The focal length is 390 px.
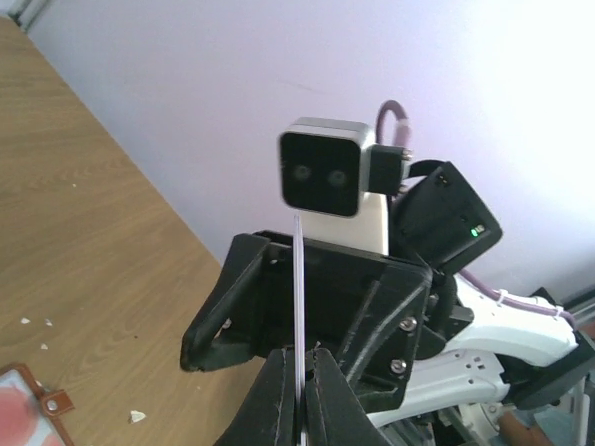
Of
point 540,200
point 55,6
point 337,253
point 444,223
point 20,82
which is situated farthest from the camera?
point 55,6

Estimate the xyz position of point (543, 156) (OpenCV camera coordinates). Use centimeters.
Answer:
(38.7, -10.5, 61.3)

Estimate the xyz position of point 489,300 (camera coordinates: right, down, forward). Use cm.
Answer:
(18.4, 7.4, 37.1)

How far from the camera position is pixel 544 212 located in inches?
25.18

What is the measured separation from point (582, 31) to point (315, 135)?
0.591 meters

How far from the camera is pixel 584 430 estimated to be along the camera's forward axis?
2.053 ft

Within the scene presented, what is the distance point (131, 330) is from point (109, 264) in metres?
0.094

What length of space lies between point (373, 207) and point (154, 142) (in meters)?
0.626

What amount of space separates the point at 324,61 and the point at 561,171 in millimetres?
414

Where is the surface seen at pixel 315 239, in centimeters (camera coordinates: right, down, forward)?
(1.0, 0.9, 20.9)

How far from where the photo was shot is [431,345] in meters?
0.298

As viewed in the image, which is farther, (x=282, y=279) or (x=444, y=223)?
(x=444, y=223)

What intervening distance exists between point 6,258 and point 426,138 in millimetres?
590

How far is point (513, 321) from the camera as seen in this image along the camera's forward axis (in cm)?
36.9

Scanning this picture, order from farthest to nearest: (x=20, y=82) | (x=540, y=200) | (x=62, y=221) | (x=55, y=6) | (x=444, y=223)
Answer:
1. (x=55, y=6)
2. (x=540, y=200)
3. (x=20, y=82)
4. (x=62, y=221)
5. (x=444, y=223)

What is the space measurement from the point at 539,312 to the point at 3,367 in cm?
51.9

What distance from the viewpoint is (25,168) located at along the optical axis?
490mm

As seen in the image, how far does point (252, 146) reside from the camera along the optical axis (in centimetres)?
69.5

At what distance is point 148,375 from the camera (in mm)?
455

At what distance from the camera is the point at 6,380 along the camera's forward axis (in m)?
0.331

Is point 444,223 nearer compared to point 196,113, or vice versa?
point 444,223

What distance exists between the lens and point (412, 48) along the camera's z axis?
1.976 ft

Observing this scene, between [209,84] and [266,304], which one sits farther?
[209,84]
